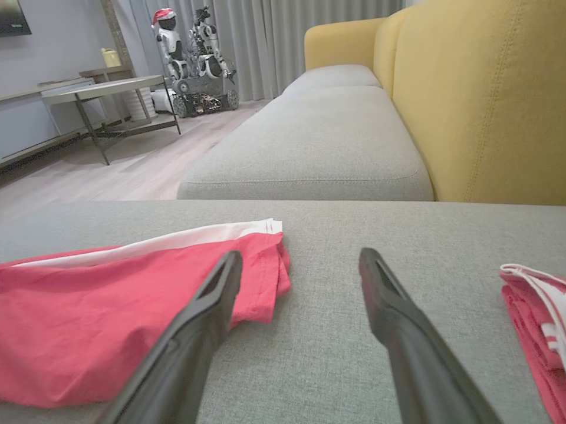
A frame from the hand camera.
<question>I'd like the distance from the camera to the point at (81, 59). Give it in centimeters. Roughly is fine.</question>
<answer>273 cm.</answer>
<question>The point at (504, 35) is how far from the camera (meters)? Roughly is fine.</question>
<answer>0.39 m.</answer>
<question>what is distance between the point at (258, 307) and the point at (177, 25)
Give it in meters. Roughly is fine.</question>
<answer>4.10 m.</answer>
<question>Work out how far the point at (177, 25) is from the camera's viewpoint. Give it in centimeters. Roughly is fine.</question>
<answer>347 cm.</answer>
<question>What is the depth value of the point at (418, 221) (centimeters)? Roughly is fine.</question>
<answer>33 cm.</answer>
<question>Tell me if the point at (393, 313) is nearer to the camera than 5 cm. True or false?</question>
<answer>False.</answer>
